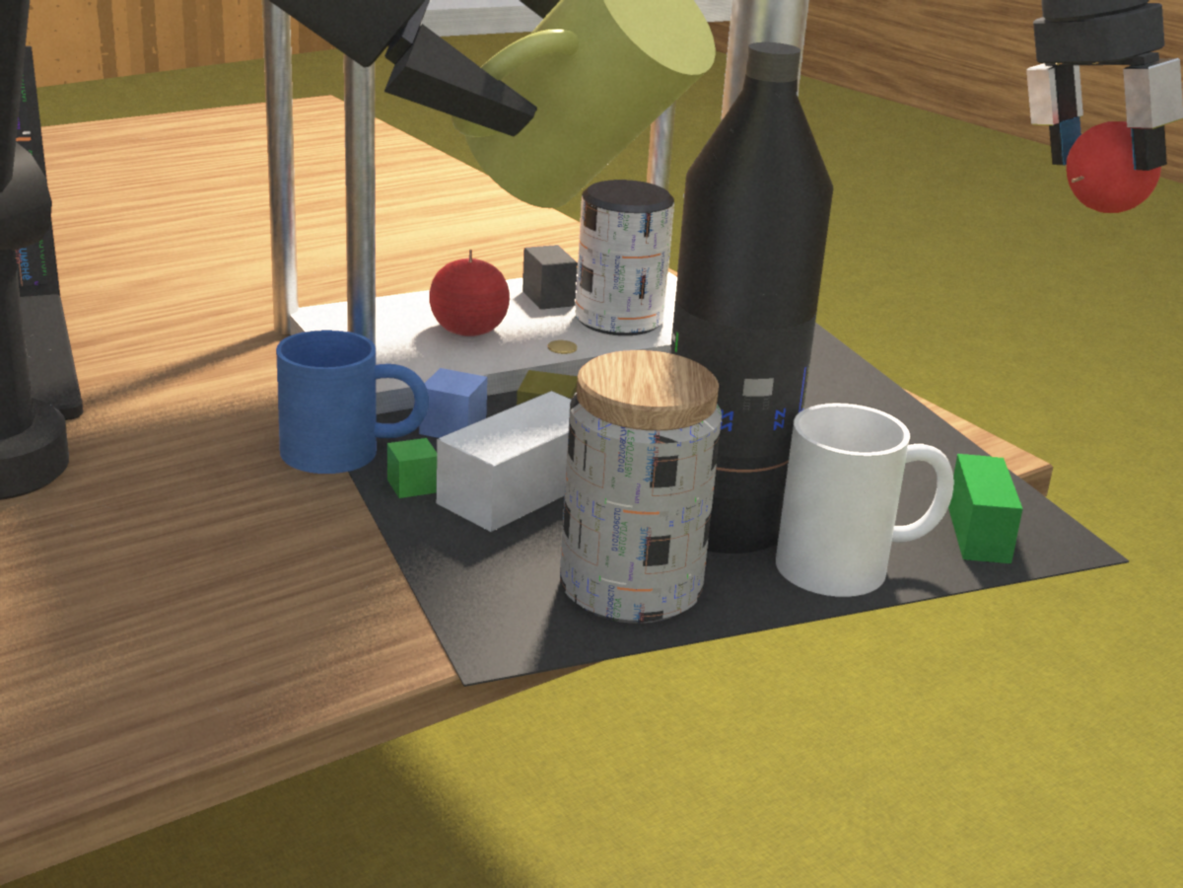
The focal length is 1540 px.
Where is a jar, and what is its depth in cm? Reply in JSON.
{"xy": [639, 484], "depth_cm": 85.6}
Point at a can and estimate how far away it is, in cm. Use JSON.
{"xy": [623, 257], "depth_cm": 121.0}
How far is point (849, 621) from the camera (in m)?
2.156
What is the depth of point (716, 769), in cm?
184.8
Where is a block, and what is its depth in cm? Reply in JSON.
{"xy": [549, 276], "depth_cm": 127.4}
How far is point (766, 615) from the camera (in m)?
0.922
